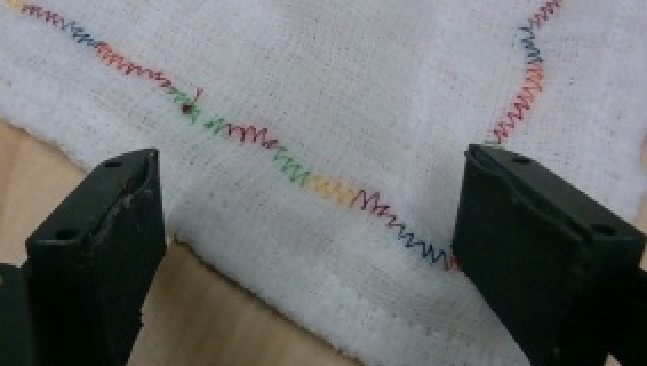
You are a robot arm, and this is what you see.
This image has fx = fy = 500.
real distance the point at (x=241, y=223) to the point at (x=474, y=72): 3 inches
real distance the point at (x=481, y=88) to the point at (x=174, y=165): 3 inches
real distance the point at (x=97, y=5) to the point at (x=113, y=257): 3 inches
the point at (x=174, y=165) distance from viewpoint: 4 inches
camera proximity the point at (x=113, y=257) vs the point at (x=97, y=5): the point at (x=113, y=257)
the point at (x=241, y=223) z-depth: 4 inches
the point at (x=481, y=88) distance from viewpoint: 5 inches
